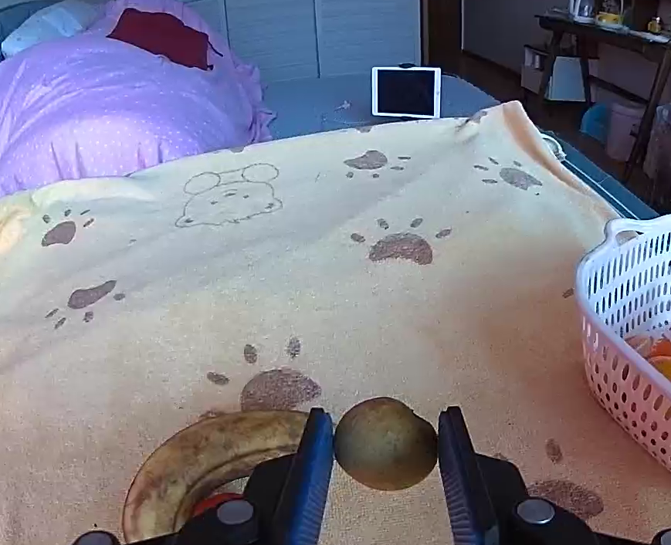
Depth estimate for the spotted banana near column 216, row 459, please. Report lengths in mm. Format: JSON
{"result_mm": 199}

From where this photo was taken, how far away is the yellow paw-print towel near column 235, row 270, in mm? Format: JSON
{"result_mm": 336}

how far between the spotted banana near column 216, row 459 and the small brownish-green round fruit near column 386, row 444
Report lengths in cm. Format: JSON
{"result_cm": 11.2}

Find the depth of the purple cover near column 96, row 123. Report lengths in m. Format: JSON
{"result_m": 0.912}

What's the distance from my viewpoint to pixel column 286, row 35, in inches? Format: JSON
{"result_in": 132.9}

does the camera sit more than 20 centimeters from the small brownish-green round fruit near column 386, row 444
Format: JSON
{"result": false}

